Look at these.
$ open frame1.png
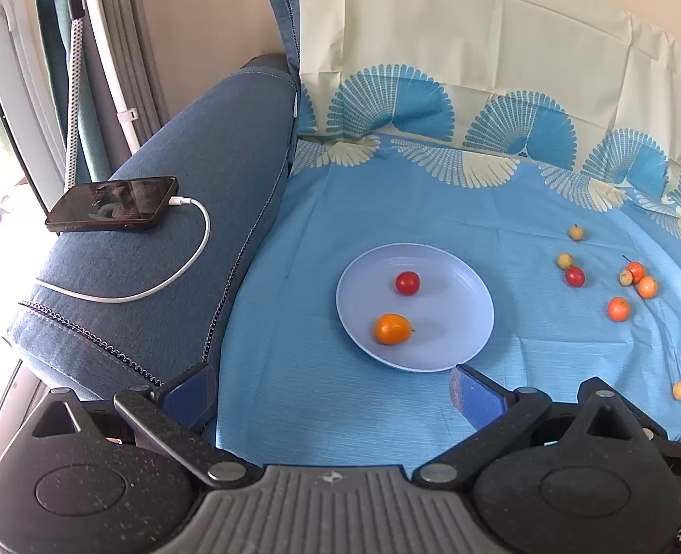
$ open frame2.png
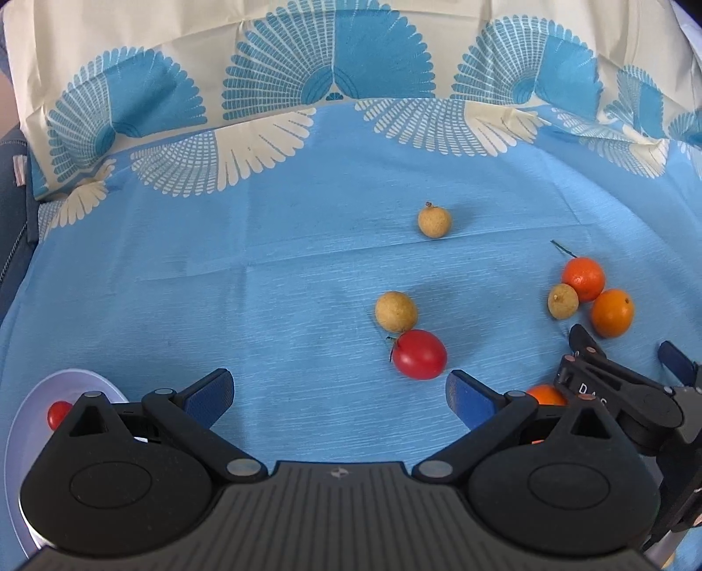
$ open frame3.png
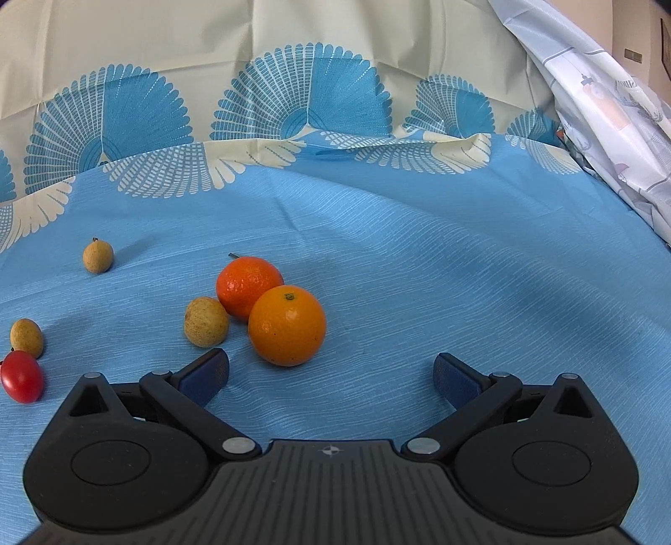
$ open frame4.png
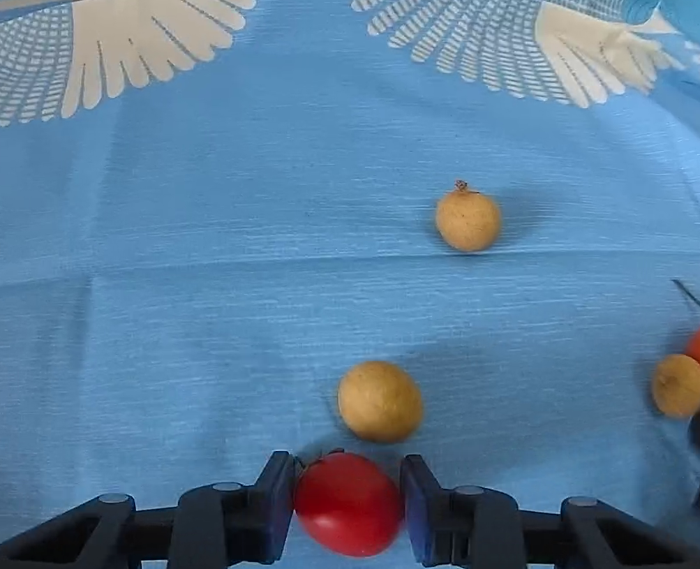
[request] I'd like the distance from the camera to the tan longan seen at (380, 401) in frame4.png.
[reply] 158 mm
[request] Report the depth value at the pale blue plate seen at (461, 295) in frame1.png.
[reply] 453 mm
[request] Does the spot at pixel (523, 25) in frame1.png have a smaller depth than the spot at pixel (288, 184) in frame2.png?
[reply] No
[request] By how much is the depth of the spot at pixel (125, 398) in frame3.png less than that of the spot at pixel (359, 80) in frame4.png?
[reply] 195 mm
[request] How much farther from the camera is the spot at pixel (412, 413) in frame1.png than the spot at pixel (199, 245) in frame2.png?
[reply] 82 mm
